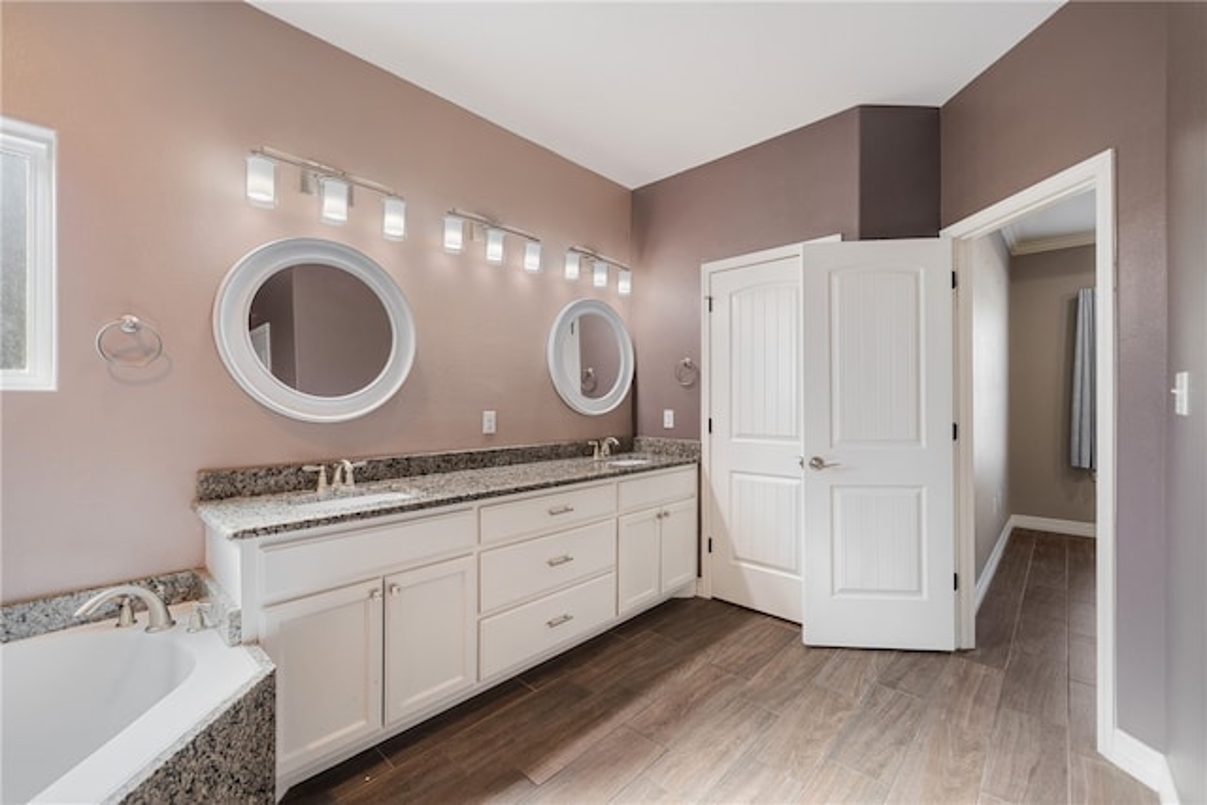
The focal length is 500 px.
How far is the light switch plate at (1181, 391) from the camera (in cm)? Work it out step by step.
Endpoints: (1180, 371), (1180, 416)
Actual size ≈ 12.6 cm
Size in pixels = 416 - 371 = 45 px
Distance from the camera = focal length * actual size / size in pixels = 500 * 12.6 / 45 = 140.0 cm
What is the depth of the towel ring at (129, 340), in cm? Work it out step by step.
Endpoints: (94, 340), (163, 340)
Actual size ≈ 21.9 cm
Size in pixels = 163 - 94 = 69 px
Distance from the camera = focal length * actual size / size in pixels = 500 * 21.9 / 69 = 158.7 cm
